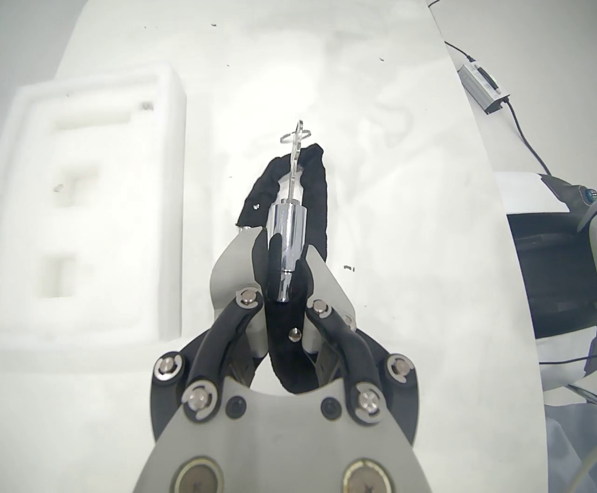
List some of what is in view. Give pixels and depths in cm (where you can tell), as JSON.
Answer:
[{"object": "lock", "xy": [287, 225], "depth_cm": 11.3}, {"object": "foam tray", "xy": [173, 186], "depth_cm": 23.7}, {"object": "wire ring", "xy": [282, 139]}, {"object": "key", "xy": [295, 164]}]

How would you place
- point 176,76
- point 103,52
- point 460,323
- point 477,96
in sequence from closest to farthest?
point 460,323 < point 176,76 < point 103,52 < point 477,96

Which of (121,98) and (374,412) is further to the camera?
(121,98)

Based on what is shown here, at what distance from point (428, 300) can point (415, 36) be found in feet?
1.342

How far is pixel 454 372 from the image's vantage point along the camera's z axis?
0.219 m

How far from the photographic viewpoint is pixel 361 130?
0.923 feet

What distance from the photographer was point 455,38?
1181 mm

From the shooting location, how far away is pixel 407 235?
251 millimetres

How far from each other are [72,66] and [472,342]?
63.9cm

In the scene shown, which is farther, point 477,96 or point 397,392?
point 477,96

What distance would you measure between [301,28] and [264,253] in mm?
399

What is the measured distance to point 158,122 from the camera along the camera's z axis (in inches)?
9.17

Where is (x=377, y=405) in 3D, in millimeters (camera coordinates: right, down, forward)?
(25, 42, 59)

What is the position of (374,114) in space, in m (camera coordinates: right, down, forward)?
(0.116, -0.179, 0.288)

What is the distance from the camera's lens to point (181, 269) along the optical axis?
235 millimetres

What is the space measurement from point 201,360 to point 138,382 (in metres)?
0.200

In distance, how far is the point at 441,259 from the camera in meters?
0.245

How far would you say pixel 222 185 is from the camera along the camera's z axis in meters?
0.258
